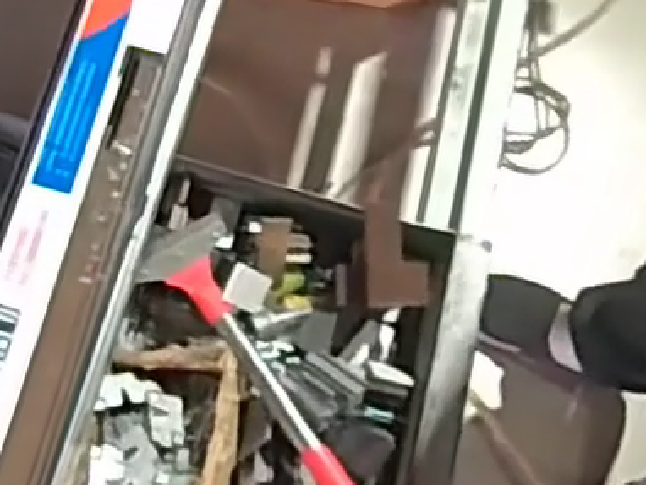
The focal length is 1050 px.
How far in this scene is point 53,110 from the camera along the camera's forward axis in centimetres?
55.3

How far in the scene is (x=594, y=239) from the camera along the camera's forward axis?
1.602 m

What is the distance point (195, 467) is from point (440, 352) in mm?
240

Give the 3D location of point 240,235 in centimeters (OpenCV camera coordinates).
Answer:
(-8.1, -0.7, 104.1)

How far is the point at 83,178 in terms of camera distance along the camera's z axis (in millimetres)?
554

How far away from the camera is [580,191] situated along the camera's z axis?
64.93 inches

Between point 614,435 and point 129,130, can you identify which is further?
point 614,435

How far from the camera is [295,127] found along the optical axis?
64.59 inches

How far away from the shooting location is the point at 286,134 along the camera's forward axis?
1.630m

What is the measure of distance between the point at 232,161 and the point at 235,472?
0.737 m

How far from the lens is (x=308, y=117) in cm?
164.4

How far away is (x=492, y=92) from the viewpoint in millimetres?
1077

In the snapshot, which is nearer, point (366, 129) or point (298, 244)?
point (298, 244)

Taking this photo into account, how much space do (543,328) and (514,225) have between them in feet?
0.504

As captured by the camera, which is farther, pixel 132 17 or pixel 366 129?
pixel 366 129

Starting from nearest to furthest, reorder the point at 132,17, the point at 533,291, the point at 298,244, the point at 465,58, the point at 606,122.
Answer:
the point at 132,17
the point at 298,244
the point at 465,58
the point at 533,291
the point at 606,122

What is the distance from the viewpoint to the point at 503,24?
110.7 cm

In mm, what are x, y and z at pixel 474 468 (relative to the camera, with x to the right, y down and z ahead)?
(201, 308, 1500)

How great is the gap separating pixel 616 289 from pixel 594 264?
0.125 metres

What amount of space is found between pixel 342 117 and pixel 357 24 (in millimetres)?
169

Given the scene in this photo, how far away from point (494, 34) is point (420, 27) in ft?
2.054

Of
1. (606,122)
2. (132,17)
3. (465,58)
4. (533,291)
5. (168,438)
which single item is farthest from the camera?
(606,122)

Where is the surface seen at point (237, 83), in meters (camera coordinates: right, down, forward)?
(-0.133, -0.247, 1.629)
